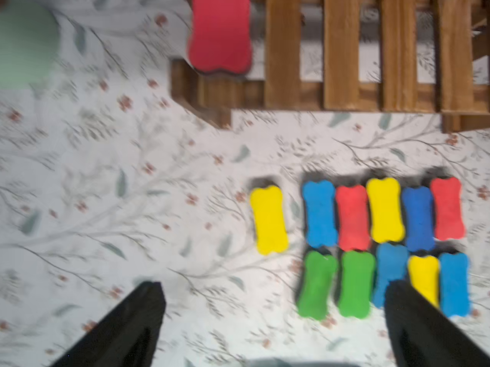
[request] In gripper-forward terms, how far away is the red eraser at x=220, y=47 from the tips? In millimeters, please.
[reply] Approx. 95 millimeters
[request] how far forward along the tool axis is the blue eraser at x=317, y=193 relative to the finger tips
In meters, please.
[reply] Approx. 0.184 meters
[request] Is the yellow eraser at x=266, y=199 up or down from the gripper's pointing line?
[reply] Down
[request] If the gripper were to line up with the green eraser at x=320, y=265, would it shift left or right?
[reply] Right
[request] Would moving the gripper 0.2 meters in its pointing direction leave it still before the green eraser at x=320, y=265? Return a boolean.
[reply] False
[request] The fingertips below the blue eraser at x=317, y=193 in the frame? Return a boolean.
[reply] True
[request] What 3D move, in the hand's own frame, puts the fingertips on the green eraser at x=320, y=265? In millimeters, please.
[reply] Right: 58 millimeters, down: 159 millimeters and forward: 146 millimeters
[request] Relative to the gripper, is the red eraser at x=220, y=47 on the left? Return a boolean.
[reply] True
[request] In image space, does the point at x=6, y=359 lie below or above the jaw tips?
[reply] Below
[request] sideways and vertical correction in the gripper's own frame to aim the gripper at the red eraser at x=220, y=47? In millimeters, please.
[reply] Left: 29 millimeters and up: 69 millimeters
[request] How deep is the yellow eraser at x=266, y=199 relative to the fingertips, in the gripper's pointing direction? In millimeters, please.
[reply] Approx. 177 millimeters
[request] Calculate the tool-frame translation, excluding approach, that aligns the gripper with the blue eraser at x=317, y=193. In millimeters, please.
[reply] Right: 56 millimeters and down: 93 millimeters
